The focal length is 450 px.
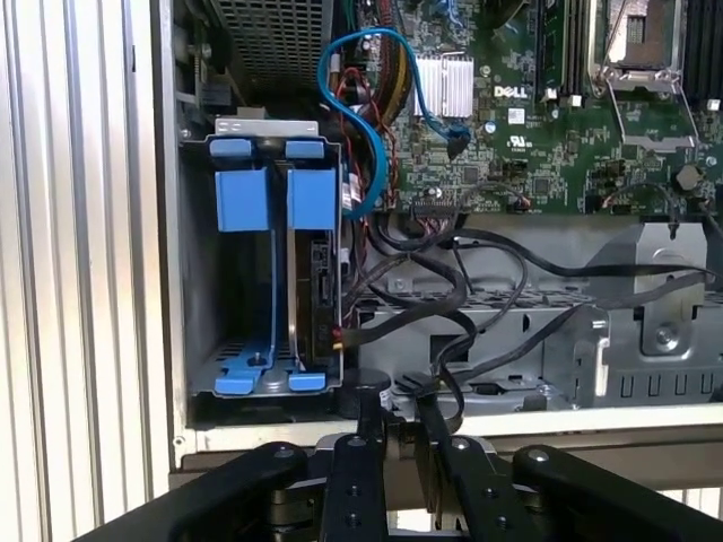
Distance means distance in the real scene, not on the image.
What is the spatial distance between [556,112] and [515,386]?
21.4cm

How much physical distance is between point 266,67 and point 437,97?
0.430ft

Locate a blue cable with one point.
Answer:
(379, 172)

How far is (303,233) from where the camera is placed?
20.4 centimetres

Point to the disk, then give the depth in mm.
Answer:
[318, 283], 208 mm

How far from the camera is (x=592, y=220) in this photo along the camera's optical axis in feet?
1.221

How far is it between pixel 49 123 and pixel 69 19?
7.6 centimetres

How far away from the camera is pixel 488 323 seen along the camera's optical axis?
0.886ft

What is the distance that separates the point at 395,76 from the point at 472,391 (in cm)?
19.0

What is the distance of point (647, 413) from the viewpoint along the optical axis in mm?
213

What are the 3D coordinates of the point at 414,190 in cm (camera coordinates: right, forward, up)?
(4.1, 34.0, 6.6)

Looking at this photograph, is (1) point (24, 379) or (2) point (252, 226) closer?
(2) point (252, 226)

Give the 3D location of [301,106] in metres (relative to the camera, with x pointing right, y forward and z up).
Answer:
(-0.043, 0.322, 0.123)

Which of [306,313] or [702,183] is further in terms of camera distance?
[702,183]

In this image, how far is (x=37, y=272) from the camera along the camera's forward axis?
331 mm

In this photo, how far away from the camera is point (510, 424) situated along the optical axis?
0.206 metres

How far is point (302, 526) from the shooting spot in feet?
0.314

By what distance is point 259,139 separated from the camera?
196 millimetres

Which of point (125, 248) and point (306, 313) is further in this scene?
point (125, 248)
